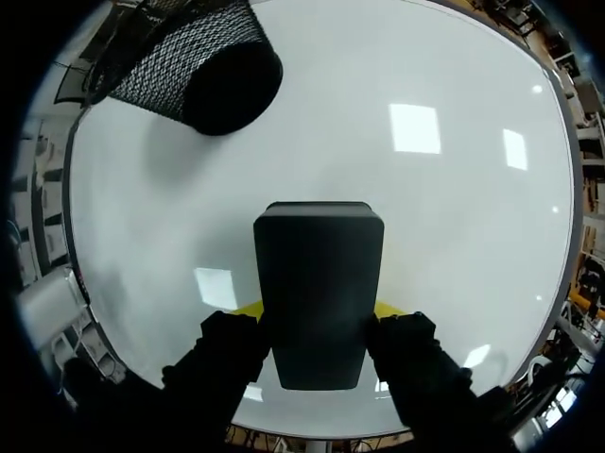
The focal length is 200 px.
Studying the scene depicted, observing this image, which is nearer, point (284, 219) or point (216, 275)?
point (284, 219)

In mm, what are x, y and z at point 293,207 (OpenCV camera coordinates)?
(-9, -8, 84)

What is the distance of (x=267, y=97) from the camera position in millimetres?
107

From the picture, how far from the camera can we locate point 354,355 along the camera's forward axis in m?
0.087

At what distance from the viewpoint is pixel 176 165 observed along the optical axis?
0.125 m

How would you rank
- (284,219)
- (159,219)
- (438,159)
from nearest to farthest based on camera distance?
(284,219) < (438,159) < (159,219)

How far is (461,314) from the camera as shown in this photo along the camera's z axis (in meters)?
0.125

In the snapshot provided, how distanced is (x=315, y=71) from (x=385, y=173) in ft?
0.281

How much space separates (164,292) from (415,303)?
225 millimetres

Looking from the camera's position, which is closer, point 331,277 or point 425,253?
point 331,277

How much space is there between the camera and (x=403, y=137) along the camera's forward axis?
0.109 meters

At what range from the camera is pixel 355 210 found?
0.079 meters

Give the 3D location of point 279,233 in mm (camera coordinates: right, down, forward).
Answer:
(-13, 3, 73)

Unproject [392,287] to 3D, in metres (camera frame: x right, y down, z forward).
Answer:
(0.054, 0.042, 0.126)

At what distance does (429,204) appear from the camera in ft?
0.376

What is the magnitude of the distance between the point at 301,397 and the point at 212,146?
0.255m

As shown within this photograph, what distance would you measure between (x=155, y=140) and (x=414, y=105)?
211mm

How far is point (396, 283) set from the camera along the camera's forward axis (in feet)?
0.411

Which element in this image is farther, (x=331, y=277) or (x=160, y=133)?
(x=160, y=133)

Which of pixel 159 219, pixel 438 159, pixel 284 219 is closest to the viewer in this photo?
pixel 284 219

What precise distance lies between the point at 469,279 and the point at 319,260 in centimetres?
13.4

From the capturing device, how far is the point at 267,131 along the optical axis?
11.6 cm

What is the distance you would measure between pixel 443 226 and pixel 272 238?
11.3 centimetres
